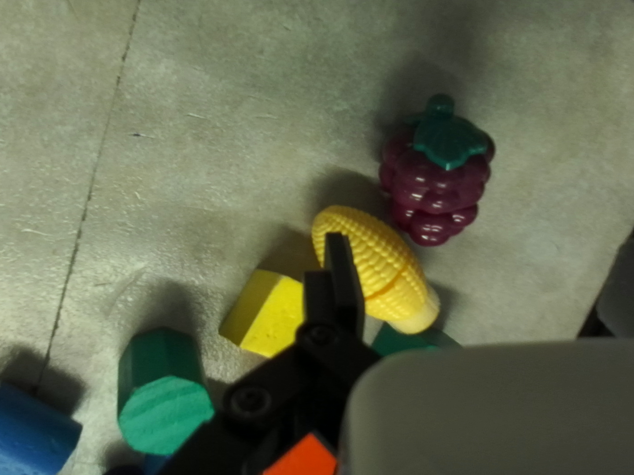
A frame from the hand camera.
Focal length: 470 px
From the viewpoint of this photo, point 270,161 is 21 centimeters away.
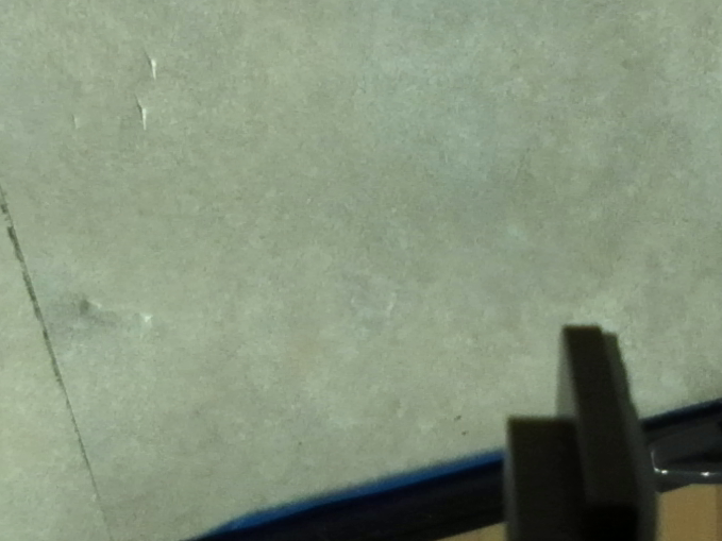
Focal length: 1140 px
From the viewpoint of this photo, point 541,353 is 44 centimeters away.
